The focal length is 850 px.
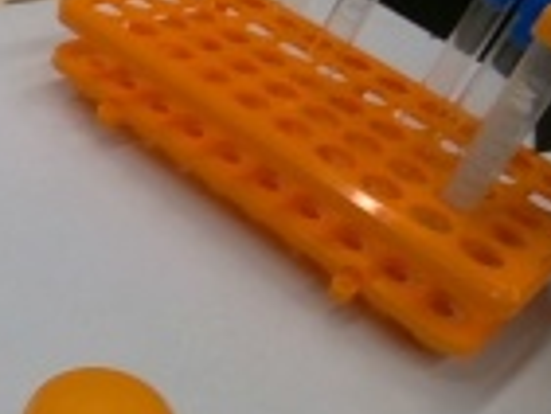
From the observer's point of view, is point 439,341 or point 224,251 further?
point 224,251

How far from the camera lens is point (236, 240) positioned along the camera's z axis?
369 millimetres

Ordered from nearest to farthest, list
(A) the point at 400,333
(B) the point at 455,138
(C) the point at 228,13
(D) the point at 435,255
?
1. (D) the point at 435,255
2. (A) the point at 400,333
3. (B) the point at 455,138
4. (C) the point at 228,13

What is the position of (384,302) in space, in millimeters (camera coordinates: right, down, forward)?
(41, 37, 340)

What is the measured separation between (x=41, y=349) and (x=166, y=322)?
0.051m

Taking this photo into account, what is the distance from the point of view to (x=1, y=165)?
0.354 meters

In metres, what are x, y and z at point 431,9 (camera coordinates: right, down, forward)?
(0.222, -0.289, 1.312)

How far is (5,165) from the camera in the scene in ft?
1.167

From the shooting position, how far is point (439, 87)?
1.249 ft

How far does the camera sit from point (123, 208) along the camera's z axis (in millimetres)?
360

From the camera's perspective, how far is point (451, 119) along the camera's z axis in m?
0.420

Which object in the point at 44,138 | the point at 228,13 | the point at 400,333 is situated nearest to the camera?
the point at 400,333

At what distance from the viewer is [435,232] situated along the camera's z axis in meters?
0.332

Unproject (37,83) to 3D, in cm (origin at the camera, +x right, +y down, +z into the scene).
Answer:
(-12.0, -6.3, 41.8)

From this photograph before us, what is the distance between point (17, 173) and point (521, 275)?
0.204m

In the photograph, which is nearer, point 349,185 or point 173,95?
point 349,185

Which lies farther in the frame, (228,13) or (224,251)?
(228,13)

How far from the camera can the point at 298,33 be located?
0.449 m

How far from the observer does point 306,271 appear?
368 millimetres

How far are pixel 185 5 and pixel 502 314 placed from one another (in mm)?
219

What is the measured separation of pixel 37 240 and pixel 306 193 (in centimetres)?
10.8

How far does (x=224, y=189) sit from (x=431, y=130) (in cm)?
10.0

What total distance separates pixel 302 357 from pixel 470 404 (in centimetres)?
6.7
